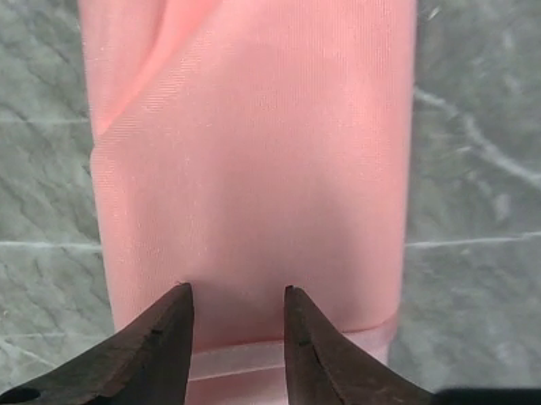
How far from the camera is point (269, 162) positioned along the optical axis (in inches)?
5.96

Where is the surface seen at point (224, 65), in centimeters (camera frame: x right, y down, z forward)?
(-1.2, -3.6, 14.1)

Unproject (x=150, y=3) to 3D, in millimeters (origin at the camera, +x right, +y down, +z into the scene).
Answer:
(-30, -50, 136)

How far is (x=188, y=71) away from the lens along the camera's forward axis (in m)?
0.141

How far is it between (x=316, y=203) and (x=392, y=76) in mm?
40

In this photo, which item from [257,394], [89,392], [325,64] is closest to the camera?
[89,392]

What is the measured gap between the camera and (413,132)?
165 millimetres

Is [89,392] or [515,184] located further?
[515,184]

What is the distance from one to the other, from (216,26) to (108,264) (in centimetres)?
7.6

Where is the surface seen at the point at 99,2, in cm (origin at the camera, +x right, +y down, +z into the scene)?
(-4.3, -5.1, 13.6)

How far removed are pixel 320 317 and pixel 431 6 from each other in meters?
0.094

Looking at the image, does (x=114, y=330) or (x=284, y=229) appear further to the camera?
(x=114, y=330)

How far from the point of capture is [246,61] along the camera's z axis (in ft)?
0.465

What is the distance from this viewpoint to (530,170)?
0.173 meters

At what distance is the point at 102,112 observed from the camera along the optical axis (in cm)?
14.5

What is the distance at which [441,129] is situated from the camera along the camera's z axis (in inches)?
6.50

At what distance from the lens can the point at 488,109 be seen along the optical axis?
6.47 inches

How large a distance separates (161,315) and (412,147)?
94mm

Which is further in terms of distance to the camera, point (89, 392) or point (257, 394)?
point (257, 394)

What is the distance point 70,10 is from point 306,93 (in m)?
0.067

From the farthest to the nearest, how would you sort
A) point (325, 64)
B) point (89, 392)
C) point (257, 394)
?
1. point (257, 394)
2. point (325, 64)
3. point (89, 392)

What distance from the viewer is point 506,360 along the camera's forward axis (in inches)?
7.83

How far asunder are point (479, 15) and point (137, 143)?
10.2 centimetres
